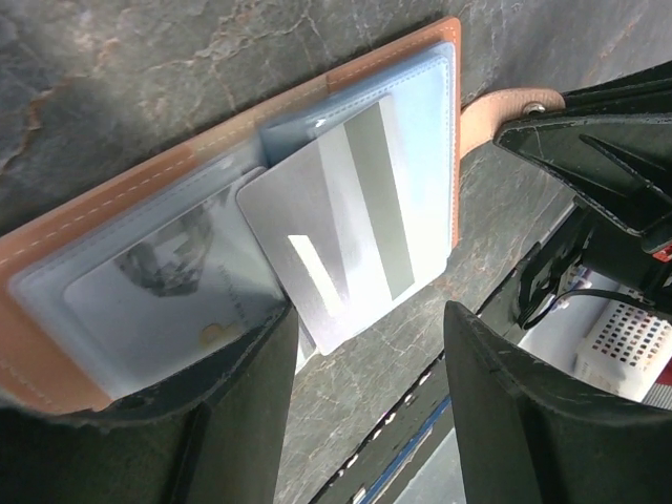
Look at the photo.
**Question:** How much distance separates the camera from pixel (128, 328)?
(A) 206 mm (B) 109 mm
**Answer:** (B)

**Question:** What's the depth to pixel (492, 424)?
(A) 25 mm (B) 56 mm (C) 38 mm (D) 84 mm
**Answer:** (D)

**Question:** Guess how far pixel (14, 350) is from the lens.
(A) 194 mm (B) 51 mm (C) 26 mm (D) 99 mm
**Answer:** (D)

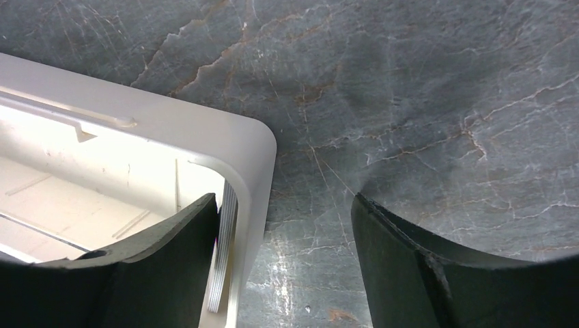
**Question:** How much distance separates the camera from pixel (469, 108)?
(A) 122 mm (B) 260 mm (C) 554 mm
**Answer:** (A)

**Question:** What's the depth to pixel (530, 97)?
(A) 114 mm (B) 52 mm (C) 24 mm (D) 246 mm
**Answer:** (A)

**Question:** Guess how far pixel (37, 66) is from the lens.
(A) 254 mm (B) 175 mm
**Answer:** (B)

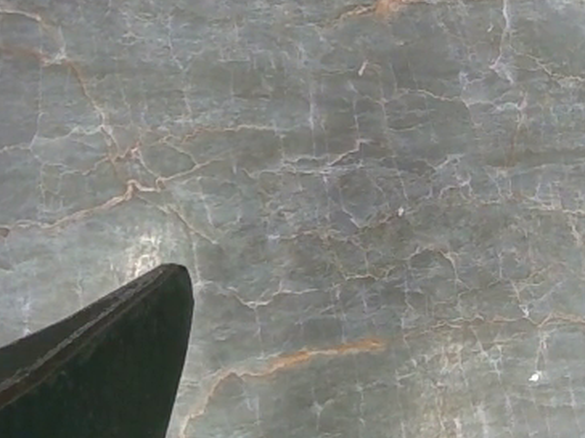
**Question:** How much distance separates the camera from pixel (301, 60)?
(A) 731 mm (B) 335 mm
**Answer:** (B)

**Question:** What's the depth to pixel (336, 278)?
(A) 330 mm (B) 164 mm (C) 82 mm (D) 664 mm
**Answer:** (A)

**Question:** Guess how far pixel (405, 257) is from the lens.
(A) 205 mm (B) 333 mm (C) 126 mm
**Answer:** (B)

